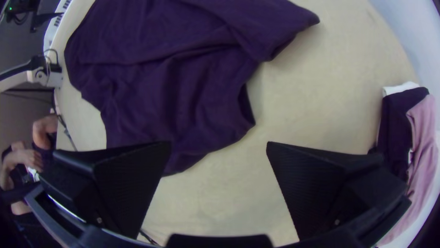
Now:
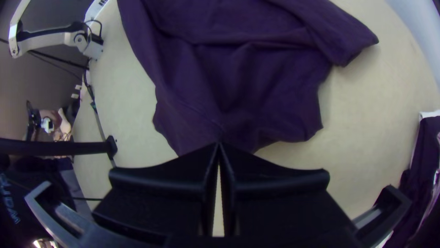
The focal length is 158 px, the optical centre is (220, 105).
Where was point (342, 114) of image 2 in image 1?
[278, 107]
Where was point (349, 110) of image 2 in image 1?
[287, 102]
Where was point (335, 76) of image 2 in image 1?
[266, 69]
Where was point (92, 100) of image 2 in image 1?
[64, 128]
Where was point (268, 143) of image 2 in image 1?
[204, 146]
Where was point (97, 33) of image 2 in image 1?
[55, 61]
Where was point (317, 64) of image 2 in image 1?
[242, 62]
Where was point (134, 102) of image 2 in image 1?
[96, 124]
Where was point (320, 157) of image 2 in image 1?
[260, 152]
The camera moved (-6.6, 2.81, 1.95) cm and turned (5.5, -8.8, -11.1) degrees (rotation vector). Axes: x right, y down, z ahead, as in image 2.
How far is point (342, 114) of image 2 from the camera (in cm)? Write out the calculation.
Same point in image 1: (278, 107)
Lens distortion: too large to triangulate
Estimated depth ≈ 17.6 cm
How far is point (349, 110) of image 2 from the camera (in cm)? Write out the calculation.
Same point in image 1: (287, 102)
Lens distortion: too large to triangulate
Estimated depth ≈ 17.2 cm
